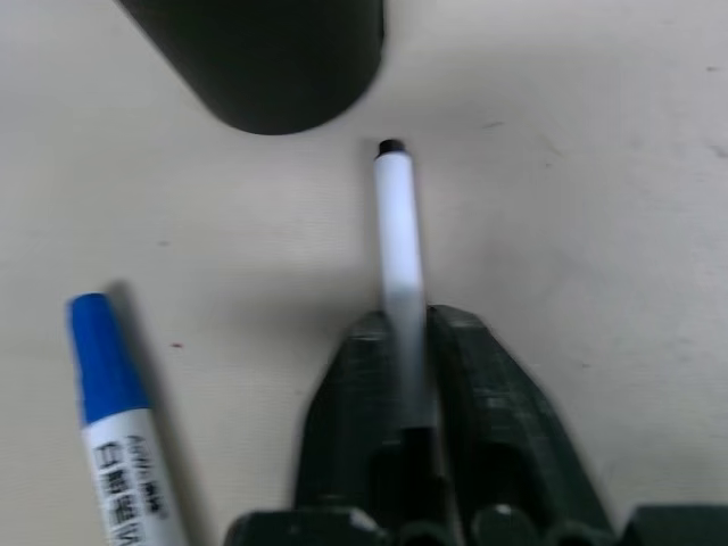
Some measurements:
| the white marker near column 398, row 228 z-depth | 107 mm. |
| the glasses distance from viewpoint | No glasses in view. |
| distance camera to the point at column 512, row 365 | 76 mm. |
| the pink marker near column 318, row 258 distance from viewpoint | Not in frame. |
